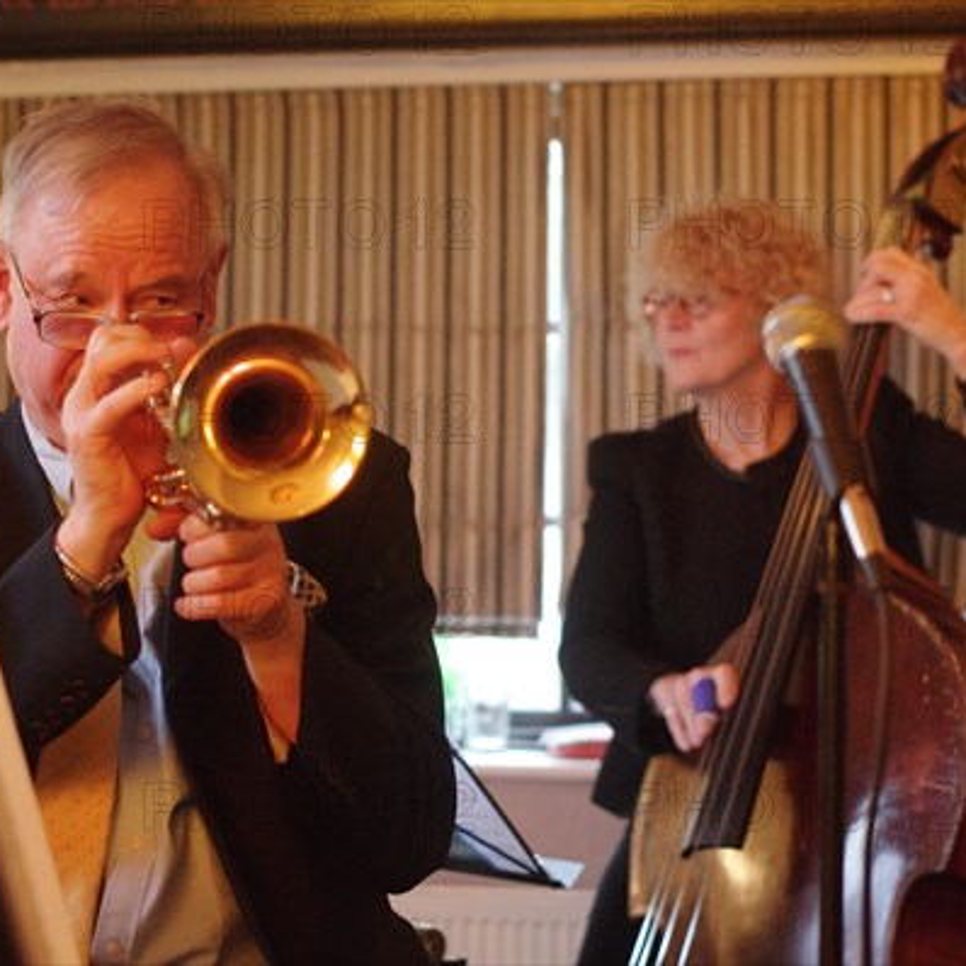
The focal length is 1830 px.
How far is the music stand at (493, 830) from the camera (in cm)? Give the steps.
Edge pixels: (451, 750), (583, 870)
Physical size across the line of sight ≈ 19.5 cm
Size in the image = √((583 − 451)² + (870 − 750)²) = 178 px
Depth = focal length × physical size / size in the image = 1830 × 19.5 / 178 = 200.5 cm
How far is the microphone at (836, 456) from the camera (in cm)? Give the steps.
Edge pixels: (780, 303), (884, 580)
Physical size across the line of sight ≈ 32.0 cm
Size in the image = √((884 − 780)² + (580 − 303)²) = 296 px
Depth = focal length × physical size / size in the image = 1830 × 32.0 / 296 = 197.8 cm
